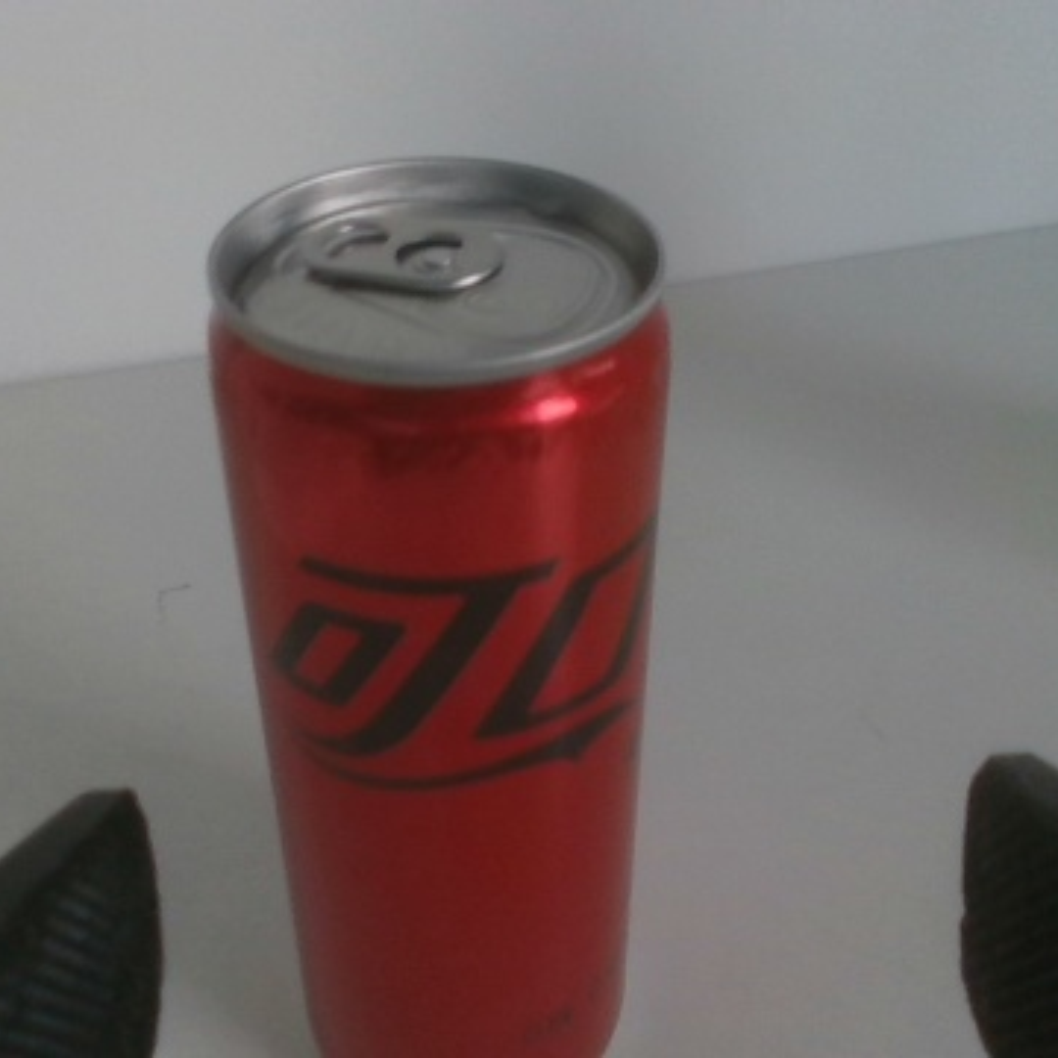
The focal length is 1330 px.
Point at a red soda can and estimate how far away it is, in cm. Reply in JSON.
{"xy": [445, 333], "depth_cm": 15.5}
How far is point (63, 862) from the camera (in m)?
0.100
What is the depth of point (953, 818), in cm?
28.4
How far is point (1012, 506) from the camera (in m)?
0.377
